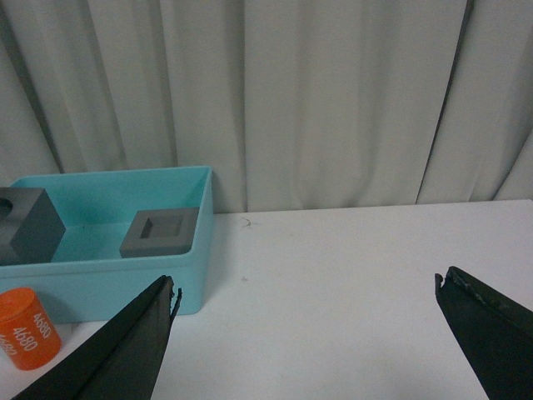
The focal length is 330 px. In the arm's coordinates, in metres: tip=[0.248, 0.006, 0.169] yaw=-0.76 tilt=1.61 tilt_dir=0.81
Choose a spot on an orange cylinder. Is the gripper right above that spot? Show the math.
Orange cylinder: pixel (27, 327)
Where the gripper would land: below the picture
Offset right in the picture ≈ -0.258 m
Offset up in the picture ≈ 0.158 m
Picture right, in the arm's axes = (cos(yaw), sin(yaw)) = (cos(-0.76), sin(-0.76)) = (0.725, -0.689)
Picture up, in the arm's axes = (-sin(yaw), cos(yaw)) = (0.689, 0.725)
Move = offset right * picture right + offset up * picture up = -0.258 * (0.725, -0.689) + 0.158 * (0.689, 0.725) = (-0.078, 0.292) m
Goal = tip + move = (0.248, 0.006) + (-0.078, 0.292) = (0.170, 0.298) m
Distance to move = sqrt((-0.078)^2 + 0.292^2) = 0.302 m
Lined up (within 0.02 m)? 0.302 >= 0.02, so no
